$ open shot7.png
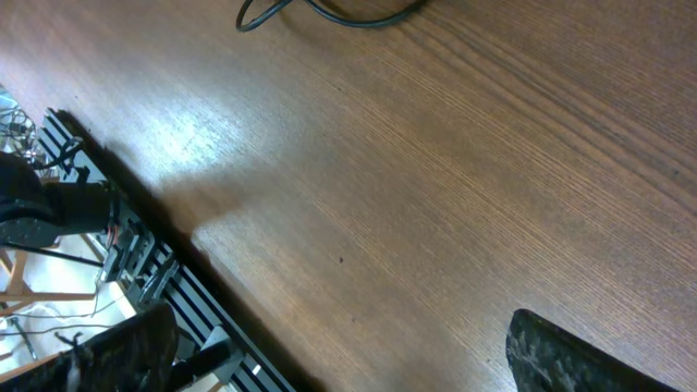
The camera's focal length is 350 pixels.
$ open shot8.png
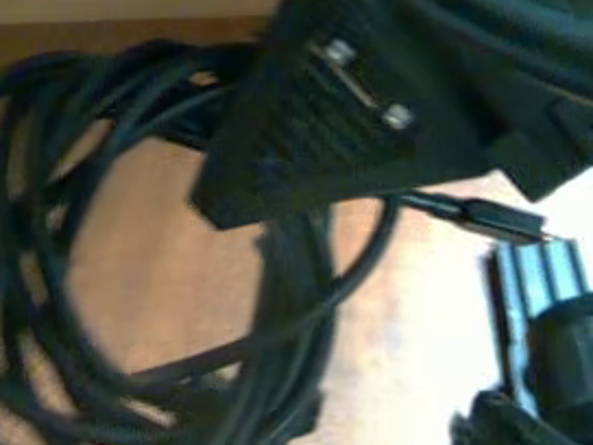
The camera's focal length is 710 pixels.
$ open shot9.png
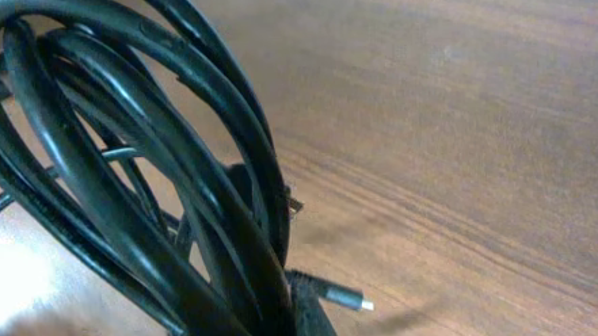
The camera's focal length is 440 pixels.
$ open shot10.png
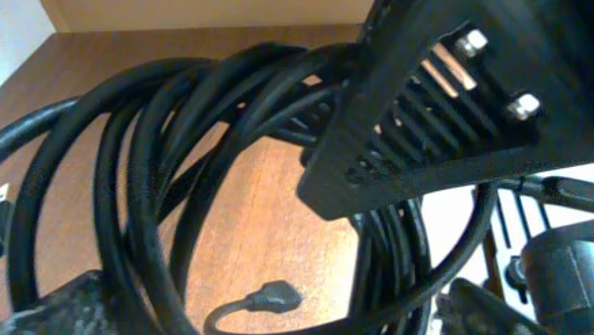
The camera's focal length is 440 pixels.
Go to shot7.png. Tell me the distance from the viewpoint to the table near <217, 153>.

About 16.0 inches.

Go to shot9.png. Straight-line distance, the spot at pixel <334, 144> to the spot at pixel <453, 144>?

About 5.0 inches.

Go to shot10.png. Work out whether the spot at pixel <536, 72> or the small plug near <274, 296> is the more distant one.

The small plug near <274, 296>.

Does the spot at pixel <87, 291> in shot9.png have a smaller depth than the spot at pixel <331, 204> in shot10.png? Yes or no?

No.

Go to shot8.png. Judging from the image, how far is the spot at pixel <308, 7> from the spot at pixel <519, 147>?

About 2.1 inches.

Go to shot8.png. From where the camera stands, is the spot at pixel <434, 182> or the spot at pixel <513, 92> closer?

The spot at pixel <513, 92>.

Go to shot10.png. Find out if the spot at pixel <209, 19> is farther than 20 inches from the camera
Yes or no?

Yes.

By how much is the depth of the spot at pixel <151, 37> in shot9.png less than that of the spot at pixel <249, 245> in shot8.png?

19.3 inches.

